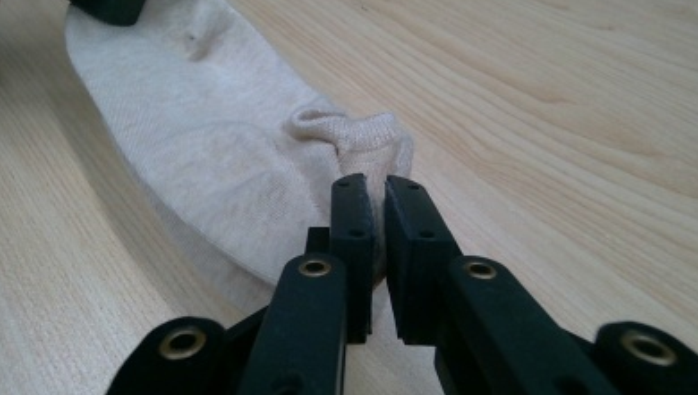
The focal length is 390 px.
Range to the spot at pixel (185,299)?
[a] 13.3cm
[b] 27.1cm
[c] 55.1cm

a

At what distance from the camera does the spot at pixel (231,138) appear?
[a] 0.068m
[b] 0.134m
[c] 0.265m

b

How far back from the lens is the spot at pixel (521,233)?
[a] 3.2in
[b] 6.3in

b

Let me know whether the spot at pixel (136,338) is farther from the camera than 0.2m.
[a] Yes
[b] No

b

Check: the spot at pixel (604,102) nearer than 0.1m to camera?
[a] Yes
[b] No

b

